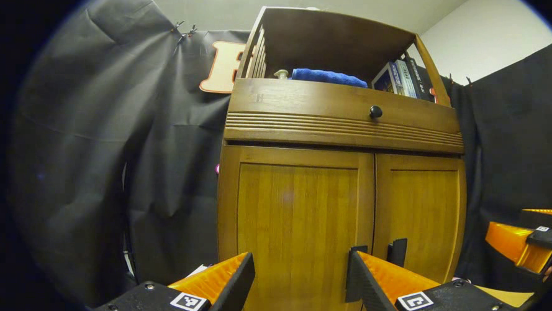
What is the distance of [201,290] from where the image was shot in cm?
8.1

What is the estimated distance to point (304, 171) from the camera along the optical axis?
0.329 metres

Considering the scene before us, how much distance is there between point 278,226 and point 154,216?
51.5 cm

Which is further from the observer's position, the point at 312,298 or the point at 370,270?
the point at 312,298

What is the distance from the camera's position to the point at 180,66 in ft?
2.448

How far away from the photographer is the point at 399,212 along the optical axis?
1.008 feet

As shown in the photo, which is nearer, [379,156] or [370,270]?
[370,270]

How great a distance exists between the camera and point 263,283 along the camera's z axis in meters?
0.285

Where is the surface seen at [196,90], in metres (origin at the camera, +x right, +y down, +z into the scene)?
(-0.338, -0.305, 0.744)

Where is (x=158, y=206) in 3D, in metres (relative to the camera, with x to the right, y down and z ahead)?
(-0.421, 0.196, 0.592)

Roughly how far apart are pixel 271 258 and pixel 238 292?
0.221 meters

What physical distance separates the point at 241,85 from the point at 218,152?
1.351 feet

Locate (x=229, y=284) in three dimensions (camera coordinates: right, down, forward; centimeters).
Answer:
(-3.2, 8.7, 9.4)

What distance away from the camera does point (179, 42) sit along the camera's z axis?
0.756 metres

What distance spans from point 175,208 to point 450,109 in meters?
0.945

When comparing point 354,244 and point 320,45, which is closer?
point 354,244

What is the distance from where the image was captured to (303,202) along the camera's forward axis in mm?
319

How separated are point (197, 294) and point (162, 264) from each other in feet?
2.337

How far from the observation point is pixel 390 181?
32.2 cm

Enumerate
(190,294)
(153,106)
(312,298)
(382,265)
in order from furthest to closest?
(153,106)
(312,298)
(382,265)
(190,294)

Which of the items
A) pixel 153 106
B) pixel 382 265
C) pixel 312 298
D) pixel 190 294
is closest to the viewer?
pixel 190 294

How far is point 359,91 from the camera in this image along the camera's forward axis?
0.367 metres

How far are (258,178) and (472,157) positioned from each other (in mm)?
1201
